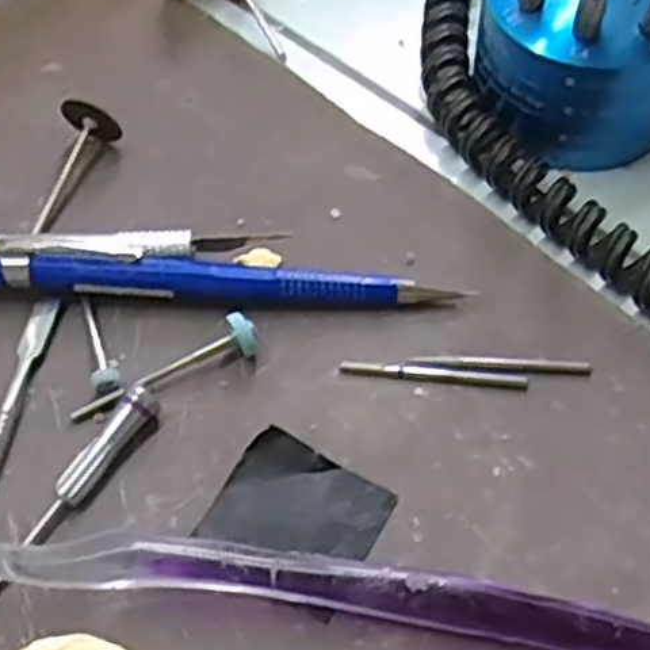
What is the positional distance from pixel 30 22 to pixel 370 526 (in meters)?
0.198

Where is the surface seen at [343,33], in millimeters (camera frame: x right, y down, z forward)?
(6, -91, 292)

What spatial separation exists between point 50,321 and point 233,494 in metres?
0.065

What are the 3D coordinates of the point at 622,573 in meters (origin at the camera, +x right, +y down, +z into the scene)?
(0.062, 0.052, 0.190)

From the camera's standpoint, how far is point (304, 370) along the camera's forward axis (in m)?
0.219

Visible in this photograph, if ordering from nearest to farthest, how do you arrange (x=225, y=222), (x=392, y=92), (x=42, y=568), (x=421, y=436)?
(x=42, y=568) < (x=421, y=436) < (x=225, y=222) < (x=392, y=92)

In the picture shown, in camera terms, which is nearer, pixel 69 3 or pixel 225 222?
pixel 225 222

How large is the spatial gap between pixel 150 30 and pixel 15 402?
0.447 ft

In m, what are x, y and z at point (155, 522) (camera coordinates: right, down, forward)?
(-0.037, 0.043, 0.199)

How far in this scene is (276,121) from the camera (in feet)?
0.869

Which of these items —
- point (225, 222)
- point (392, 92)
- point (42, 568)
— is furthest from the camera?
point (392, 92)

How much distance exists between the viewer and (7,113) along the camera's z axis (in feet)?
0.890

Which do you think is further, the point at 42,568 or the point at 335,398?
the point at 335,398

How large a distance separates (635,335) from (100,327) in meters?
0.130

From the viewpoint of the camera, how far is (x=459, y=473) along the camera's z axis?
20.4 centimetres

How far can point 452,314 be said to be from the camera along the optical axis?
227mm

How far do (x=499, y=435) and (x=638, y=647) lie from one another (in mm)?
55

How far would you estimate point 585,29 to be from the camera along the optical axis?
226mm

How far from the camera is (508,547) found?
0.193 meters

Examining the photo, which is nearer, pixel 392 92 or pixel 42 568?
pixel 42 568

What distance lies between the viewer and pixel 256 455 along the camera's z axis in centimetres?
20.5

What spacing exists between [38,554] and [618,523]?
0.123m

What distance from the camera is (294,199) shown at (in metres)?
0.249
